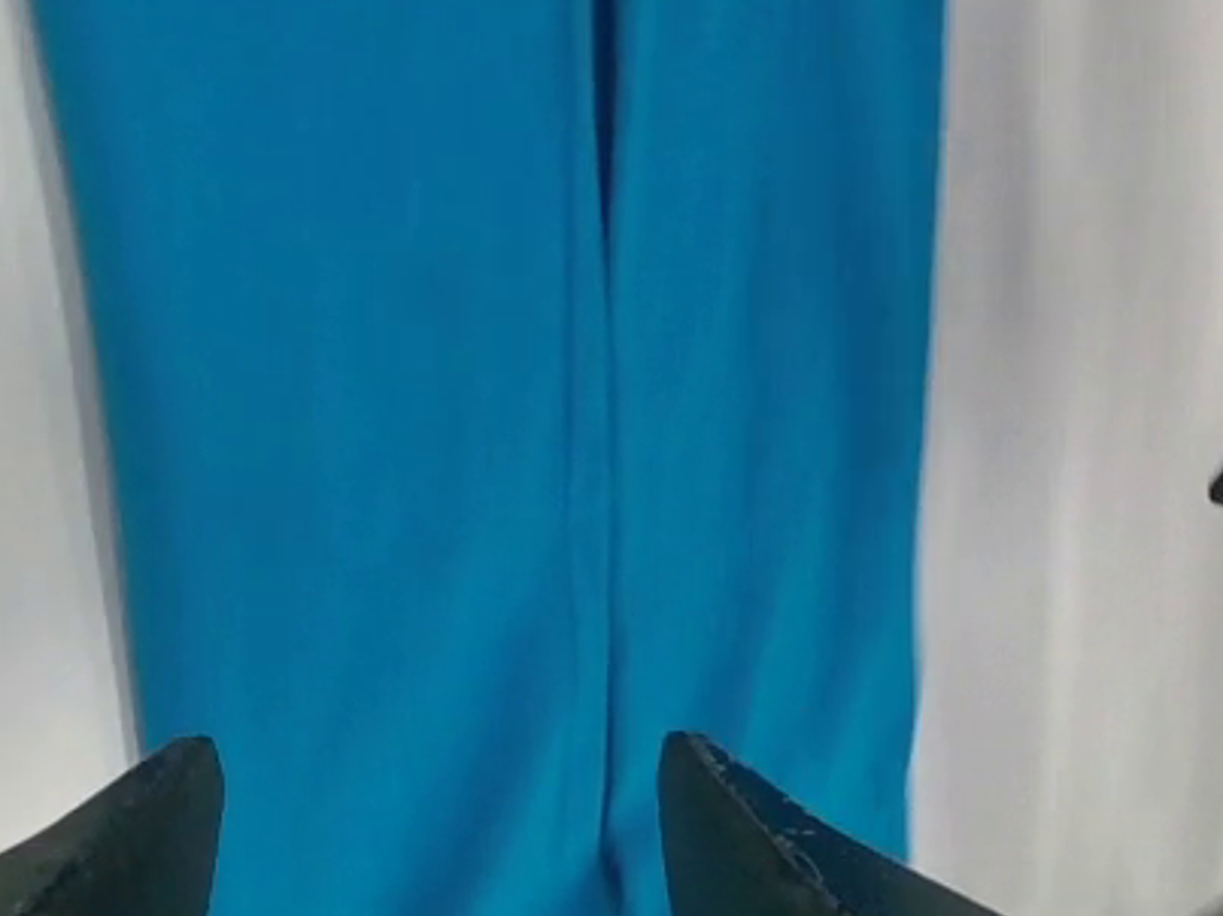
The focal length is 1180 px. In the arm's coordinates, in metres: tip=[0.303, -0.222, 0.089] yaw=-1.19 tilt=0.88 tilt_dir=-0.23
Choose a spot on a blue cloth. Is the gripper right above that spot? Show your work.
Blue cloth: at (508, 207)
Spot straight below the gripper: (197, 641)
Offset right in the picture: about 0.065 m
Offset up in the picture: about 0.077 m
Picture right, in the arm's axes = (cos(yaw), sin(yaw)) = (cos(-1.19), sin(-1.19)) = (0.372, -0.928)
Picture up, in the arm's axes = (-sin(yaw), cos(yaw)) = (0.928, 0.372)
Move = offset right * picture right + offset up * picture up = 0.065 * (0.372, -0.928) + 0.077 * (0.928, 0.372) = (0.096, -0.032) m
Goal = tip + move = (0.303, -0.222) + (0.096, -0.032) = (0.399, -0.254) m
Distance to move = sqrt(0.096^2 + (-0.032)^2) = 0.101 m
Lined up (within 0.02 m)? 0.101 >= 0.02, so no
